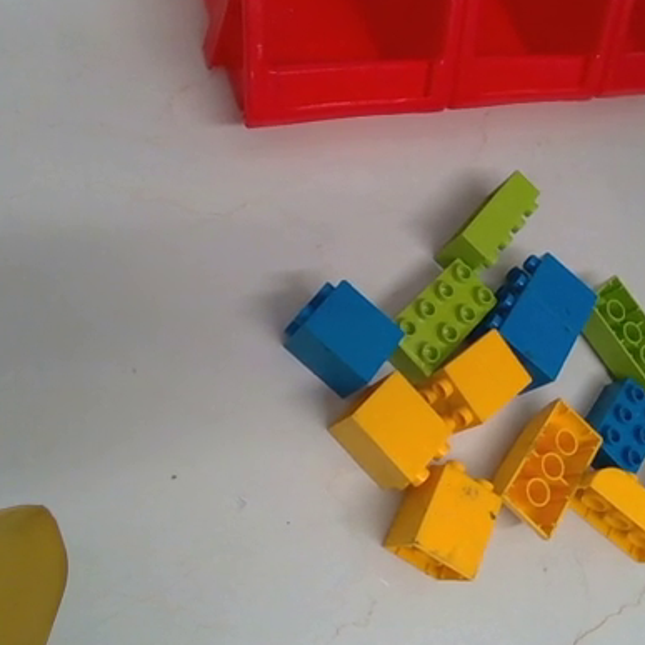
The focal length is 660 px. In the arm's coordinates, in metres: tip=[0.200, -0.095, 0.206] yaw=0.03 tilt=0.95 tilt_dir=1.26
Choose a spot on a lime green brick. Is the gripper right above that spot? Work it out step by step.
Lime green brick: at (455, 302)
Going straight down, the gripper lands at: (183, 571)
Offset right in the picture: about 0.118 m
Offset up in the picture: about 0.126 m
Picture right, in the arm's axes = (cos(yaw), sin(yaw)) = (cos(0.03), sin(0.03)) = (1.000, 0.030)
Picture up, in the arm's axes = (-sin(yaw), cos(yaw)) = (-0.030, 1.000)
Move = offset right * picture right + offset up * picture up = 0.118 * (1.000, 0.030) + 0.126 * (-0.030, 1.000) = (0.114, 0.130) m
New position = tip + move = (0.200, -0.095) + (0.114, 0.130) = (0.314, 0.035) m
Length of the move = sqrt(0.114^2 + 0.130^2) = 0.173 m
Lined up (within 0.02 m)? 0.173 >= 0.02, so no
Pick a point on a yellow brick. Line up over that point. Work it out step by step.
Yellow brick: at (540, 470)
Going straight down, the gripper lands at: (183, 571)
Offset right in the picture: about 0.159 m
Offset up in the picture: about 0.044 m
Picture right, in the arm's axes = (cos(yaw), sin(yaw)) = (cos(0.03), sin(0.03)) = (1.000, 0.030)
Picture up, in the arm's axes = (-sin(yaw), cos(yaw)) = (-0.030, 1.000)
Move = offset right * picture right + offset up * picture up = 0.159 * (1.000, 0.030) + 0.044 * (-0.030, 1.000) = (0.158, 0.049) m
New position = tip + move = (0.200, -0.095) + (0.158, 0.049) = (0.358, -0.046) m
Length of the move = sqrt(0.158^2 + 0.049^2) = 0.165 m
Lined up to begin with (within 0.02 m)? 0.165 >= 0.02, so no
